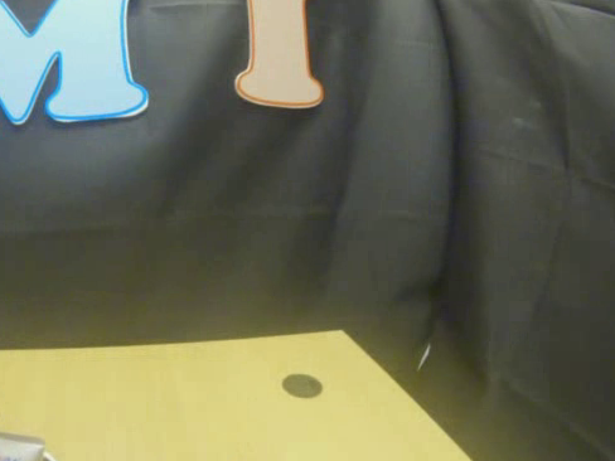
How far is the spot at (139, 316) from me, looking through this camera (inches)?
~22.1 in
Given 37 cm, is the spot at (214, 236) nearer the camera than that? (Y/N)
N
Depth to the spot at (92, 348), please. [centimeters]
~48.1 cm
